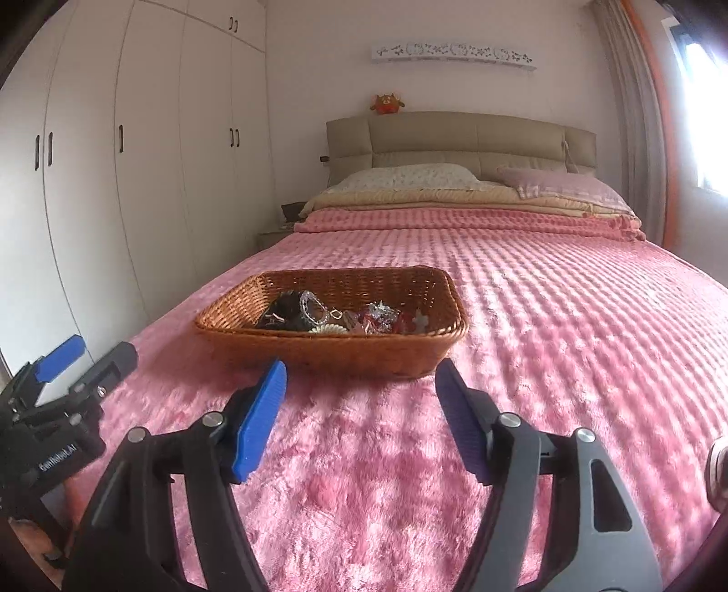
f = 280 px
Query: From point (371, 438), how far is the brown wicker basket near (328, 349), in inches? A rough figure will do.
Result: 3 in
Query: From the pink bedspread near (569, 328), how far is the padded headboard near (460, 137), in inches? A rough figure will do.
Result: 61 in
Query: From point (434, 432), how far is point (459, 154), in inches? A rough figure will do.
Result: 66 in
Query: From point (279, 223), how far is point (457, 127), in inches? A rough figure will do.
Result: 57 in
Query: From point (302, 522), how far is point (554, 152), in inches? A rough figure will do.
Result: 80 in
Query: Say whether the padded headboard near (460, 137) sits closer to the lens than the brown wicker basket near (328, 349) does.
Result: nope
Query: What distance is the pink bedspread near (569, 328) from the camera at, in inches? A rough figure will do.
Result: 12 in
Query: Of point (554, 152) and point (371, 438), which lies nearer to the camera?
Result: point (371, 438)
